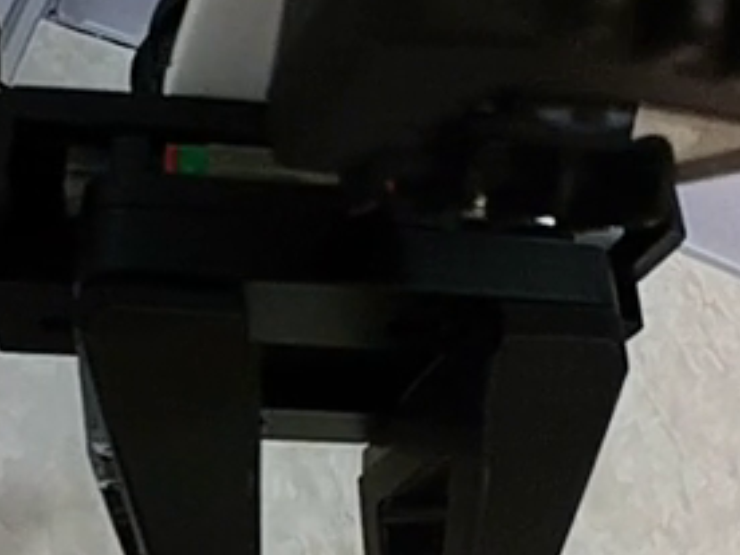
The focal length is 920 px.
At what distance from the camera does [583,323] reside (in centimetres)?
11.6

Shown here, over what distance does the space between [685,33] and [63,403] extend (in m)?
0.40

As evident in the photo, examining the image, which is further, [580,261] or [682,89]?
[580,261]

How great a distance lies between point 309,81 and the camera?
6.5 cm

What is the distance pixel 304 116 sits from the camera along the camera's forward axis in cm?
7.0

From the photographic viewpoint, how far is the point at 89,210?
4.26 inches

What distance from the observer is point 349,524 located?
43.6cm

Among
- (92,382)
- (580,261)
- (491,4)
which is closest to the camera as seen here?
(491,4)

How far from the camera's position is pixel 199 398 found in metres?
0.10

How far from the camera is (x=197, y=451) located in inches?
4.06

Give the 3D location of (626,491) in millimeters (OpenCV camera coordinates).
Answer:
(154, 126, 523)

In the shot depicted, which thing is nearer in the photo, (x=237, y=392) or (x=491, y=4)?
(x=491, y=4)

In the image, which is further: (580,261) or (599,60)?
(580,261)

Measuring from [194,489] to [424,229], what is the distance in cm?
4.3

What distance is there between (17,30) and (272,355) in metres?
0.43

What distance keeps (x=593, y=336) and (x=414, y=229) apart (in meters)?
0.03

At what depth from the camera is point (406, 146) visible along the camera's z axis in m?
0.07

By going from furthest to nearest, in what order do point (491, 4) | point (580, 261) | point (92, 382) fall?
point (580, 261)
point (92, 382)
point (491, 4)

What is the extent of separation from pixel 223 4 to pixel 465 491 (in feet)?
0.22

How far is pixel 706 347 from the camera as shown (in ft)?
2.04

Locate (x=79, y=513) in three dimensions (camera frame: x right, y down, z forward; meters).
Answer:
(-0.128, 0.104, 0.380)

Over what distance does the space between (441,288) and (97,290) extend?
41 millimetres

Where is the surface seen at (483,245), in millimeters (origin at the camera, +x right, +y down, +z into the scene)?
(15, -4, 118)
